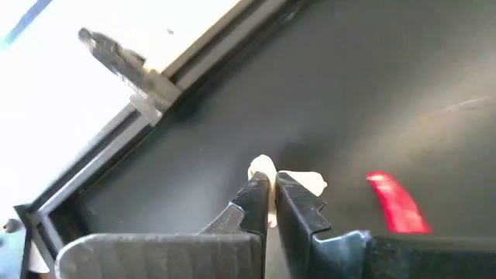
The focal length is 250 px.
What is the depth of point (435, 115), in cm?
13.2
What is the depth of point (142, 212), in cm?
16.9
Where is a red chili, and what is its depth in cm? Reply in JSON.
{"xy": [405, 220], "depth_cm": 12.3}
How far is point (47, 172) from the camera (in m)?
0.18
